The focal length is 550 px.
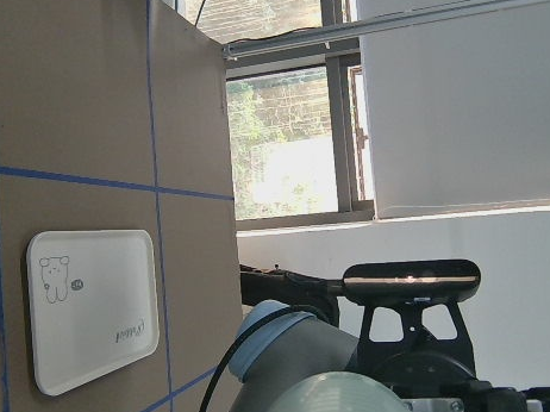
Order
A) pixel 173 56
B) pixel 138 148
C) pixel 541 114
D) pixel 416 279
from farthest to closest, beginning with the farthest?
pixel 541 114 > pixel 173 56 > pixel 138 148 > pixel 416 279

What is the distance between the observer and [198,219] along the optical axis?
48.92 inches

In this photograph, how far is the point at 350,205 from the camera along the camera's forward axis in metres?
2.73

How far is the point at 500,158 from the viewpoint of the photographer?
2.37m

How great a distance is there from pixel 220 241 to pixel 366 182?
1.50 meters

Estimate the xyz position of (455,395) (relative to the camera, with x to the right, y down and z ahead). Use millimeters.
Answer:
(96, 101, 287)

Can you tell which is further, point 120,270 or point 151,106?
point 151,106

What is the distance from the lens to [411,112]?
250.9 cm

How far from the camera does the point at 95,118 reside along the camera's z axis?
36.08 inches

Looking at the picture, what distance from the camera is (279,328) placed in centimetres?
43.7

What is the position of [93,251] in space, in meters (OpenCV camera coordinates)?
(-0.282, 0.072, 0.870)

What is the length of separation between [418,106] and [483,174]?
1.388 feet

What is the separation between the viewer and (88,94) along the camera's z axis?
902mm

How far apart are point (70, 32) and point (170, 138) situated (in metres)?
0.32

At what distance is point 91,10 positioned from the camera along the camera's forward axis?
931mm

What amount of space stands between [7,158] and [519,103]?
7.134 feet

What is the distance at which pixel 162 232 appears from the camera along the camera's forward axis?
1.09m

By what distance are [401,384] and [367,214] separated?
7.736 feet

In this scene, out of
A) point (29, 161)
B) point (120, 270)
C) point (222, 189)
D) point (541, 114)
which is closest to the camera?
point (29, 161)

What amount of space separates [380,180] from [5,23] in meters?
2.00

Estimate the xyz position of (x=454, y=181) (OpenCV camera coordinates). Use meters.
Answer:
(0.800, -0.109, 2.440)

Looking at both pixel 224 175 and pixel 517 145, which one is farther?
pixel 517 145

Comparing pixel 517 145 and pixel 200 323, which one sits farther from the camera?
pixel 517 145
